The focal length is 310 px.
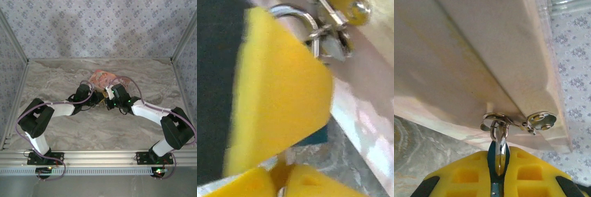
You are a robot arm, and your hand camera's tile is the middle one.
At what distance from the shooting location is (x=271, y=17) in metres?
0.065

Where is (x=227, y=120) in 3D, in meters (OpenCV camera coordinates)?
(-0.014, 0.004, 0.062)

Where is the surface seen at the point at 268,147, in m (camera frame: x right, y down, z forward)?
(-0.006, 0.011, 0.068)

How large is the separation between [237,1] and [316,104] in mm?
35

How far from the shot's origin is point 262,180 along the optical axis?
3.35 inches

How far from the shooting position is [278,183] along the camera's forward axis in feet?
0.279

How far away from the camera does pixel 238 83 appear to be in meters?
0.062

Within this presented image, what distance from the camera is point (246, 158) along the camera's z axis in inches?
2.50

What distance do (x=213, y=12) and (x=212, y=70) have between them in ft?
0.039

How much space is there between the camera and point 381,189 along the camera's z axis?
0.176 m

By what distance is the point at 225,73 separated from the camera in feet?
0.201

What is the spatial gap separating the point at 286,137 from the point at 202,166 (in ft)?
0.069

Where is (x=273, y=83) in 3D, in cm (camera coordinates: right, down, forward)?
(-0.5, -0.3, 6.7)

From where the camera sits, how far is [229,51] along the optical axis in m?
0.062

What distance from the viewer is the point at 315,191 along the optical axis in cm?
7.8
